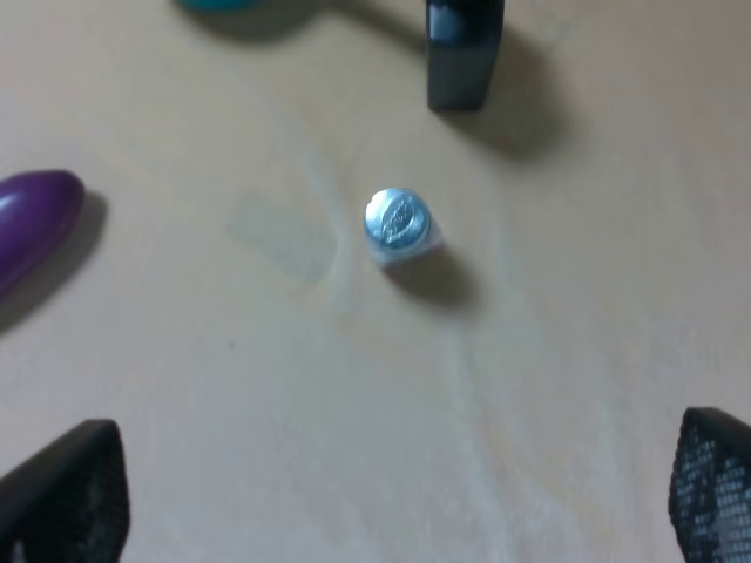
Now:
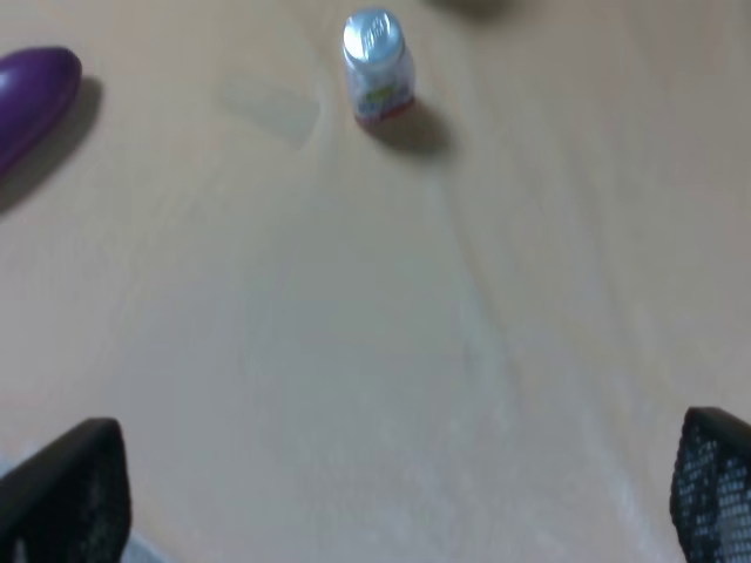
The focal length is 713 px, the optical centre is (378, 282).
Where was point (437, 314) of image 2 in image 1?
[444, 480]
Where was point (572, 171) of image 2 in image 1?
[601, 336]
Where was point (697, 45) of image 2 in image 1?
out of view
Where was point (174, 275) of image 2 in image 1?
[172, 413]
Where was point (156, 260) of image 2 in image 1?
[155, 396]
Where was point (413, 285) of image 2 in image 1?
[422, 446]
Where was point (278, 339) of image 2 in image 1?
[277, 491]
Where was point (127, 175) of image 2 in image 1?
[129, 301]
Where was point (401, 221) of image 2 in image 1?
[414, 374]
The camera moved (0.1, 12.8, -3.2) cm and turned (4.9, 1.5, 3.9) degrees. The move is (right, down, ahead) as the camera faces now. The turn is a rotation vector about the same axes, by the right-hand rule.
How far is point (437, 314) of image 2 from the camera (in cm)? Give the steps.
Same point in image 1: (444, 480)
Lens distortion: small
Without the rotation = (444, 480) rotated by (-4.9, -1.5, -3.9) degrees = (443, 542)
Disparity in y = 542 − 314 = 228 px
Pixels from centre = 542 − 282 = 260 px
Depth = (focal length × move down − pixels from centre × move ahead) ÷ disparity = (713 × 12.8 − 260 × (-3.2)) ÷ 228 = (9126.4 − (-832)) ÷ 228 = 9958.4 ÷ 228 = 43.7 cm
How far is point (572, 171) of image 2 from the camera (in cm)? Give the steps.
Same point in image 1: (601, 336)
Lens distortion: small
Without the rotation = (601, 336) rotated by (-4.9, -1.5, -3.9) degrees = (588, 382)
Disparity in y = 382 − 171 = 211 px
Pixels from centre = 382 − 282 = 100 px
Depth = (focal length × move down − pixels from centre × move ahead) ÷ disparity = (713 × 12.8 − 100 × (-3.2)) ÷ 211 = (9126.4 − (-320)) ÷ 211 = 9446.4 ÷ 211 = 44.8 cm
